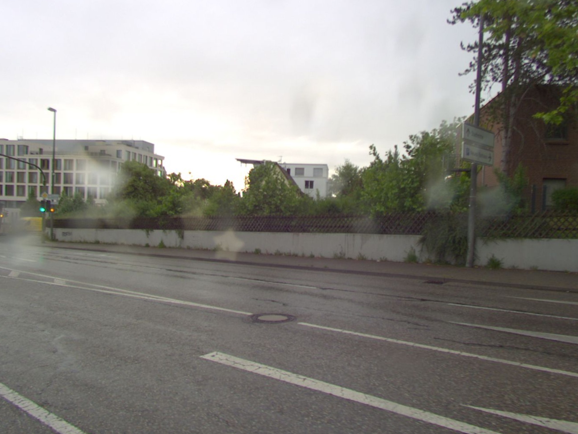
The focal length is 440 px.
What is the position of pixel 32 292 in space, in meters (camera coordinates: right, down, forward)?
(-5.60, 1.61, 9.44)

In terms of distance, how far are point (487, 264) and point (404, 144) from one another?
16.5 feet

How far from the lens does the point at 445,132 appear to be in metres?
51.6

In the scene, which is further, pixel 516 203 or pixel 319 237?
pixel 319 237

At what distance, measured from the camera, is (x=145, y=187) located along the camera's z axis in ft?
214

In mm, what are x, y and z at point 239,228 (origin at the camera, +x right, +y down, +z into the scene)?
(-2280, 526, 20146)

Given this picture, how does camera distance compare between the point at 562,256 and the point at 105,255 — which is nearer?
the point at 562,256

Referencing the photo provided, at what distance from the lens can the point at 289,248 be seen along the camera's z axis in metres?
18.2

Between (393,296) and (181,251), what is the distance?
1197 cm

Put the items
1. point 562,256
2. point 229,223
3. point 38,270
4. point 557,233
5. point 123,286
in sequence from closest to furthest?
point 123,286 < point 562,256 < point 557,233 < point 38,270 < point 229,223

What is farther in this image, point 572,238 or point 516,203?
point 516,203

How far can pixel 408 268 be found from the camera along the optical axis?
554 inches

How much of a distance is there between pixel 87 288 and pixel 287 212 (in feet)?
38.4

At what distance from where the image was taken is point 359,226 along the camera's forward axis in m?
16.6

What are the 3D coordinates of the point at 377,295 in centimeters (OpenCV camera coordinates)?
(304, 263, 1546)

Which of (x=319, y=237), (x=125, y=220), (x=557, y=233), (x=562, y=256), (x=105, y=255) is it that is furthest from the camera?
(x=125, y=220)

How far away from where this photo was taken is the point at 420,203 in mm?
15151

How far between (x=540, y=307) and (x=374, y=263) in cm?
510

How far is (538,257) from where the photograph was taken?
12.5 m

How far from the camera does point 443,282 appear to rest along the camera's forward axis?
38.1 ft

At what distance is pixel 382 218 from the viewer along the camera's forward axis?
15.6 m

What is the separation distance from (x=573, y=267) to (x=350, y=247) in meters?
6.80

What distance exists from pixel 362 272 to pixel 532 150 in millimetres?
17812
